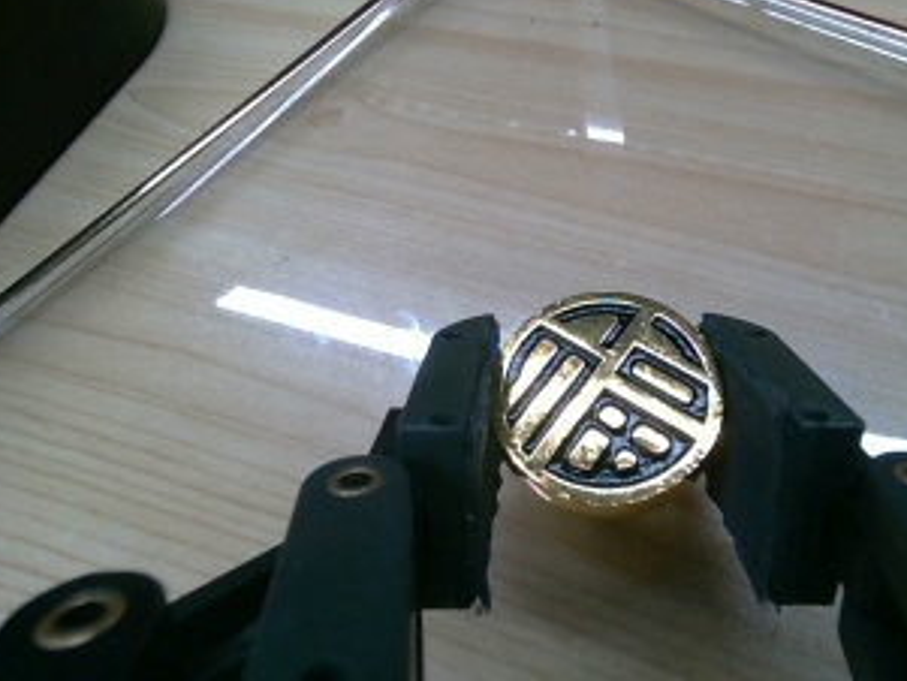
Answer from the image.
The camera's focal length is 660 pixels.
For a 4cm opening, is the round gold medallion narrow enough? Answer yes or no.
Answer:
yes
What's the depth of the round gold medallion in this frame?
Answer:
8cm
